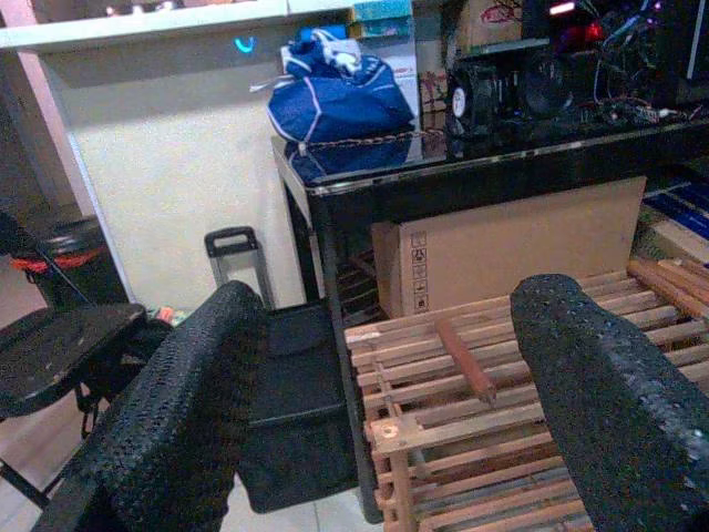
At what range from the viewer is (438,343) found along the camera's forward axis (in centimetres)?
59.7

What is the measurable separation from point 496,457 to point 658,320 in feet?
0.97

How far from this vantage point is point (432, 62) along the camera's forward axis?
1.21m

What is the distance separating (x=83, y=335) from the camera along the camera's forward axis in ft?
2.97

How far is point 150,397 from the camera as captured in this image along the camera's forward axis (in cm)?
6.5

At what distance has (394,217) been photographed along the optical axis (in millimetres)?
619

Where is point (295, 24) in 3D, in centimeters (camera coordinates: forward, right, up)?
(108.0, -14.9, 58.3)

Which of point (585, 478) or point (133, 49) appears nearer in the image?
point (585, 478)

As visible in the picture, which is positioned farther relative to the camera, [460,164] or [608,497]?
[460,164]

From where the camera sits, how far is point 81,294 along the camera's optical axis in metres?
1.05

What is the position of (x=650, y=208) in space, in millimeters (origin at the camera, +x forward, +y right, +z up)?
(833, 552, 107)

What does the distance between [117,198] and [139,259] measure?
0.17 meters

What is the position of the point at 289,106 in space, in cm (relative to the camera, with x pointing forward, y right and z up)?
(89.0, -13.3, 31.6)

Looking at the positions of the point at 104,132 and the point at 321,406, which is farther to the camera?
the point at 104,132

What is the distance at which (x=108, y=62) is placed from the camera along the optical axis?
1.03 meters

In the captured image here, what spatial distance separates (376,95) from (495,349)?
568mm

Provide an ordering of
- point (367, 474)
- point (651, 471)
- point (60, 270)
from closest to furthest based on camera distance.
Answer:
point (651, 471)
point (367, 474)
point (60, 270)

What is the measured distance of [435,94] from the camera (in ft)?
3.86

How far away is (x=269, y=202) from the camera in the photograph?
1.20m

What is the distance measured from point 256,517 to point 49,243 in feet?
3.23

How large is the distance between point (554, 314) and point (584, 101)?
2.796 ft

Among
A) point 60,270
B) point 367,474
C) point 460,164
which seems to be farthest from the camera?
point 60,270

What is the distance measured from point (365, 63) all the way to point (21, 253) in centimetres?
109.3
